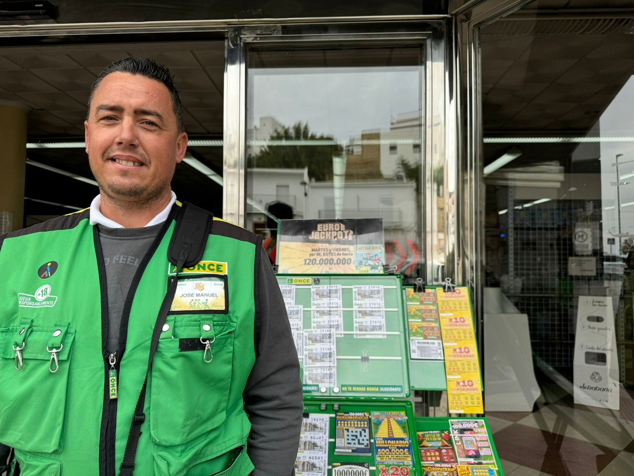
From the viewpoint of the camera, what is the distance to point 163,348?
1025 millimetres

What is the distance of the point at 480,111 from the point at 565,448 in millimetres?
2395

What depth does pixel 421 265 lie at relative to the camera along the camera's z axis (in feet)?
9.11

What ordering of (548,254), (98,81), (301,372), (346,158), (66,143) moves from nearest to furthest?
(98,81) < (301,372) < (346,158) < (548,254) < (66,143)

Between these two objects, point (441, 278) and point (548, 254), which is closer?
point (441, 278)

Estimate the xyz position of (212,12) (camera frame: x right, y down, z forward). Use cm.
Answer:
(-61, -132, 272)

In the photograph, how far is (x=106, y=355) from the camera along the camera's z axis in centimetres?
101

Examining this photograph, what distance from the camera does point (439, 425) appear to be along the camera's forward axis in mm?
2139

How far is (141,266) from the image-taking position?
109cm

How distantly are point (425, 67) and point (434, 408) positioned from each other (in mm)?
1977

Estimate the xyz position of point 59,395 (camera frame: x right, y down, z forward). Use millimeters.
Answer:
(-549, 336, 986)

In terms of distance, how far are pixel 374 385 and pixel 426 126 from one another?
5.02 ft

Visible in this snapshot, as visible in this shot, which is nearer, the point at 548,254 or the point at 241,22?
the point at 241,22

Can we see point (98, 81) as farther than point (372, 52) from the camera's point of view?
No

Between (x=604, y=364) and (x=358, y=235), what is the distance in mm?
1963

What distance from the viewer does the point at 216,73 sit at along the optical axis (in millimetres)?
4230

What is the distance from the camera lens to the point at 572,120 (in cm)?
406

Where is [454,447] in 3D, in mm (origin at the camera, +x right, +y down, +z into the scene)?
(615, 935, 2062)

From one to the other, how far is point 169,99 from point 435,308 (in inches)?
65.1

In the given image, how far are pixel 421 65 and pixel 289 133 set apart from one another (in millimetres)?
1014

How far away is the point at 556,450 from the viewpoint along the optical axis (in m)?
3.26

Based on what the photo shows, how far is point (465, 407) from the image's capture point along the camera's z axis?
2.15m

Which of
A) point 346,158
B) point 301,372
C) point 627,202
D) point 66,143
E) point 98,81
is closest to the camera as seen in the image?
point 98,81
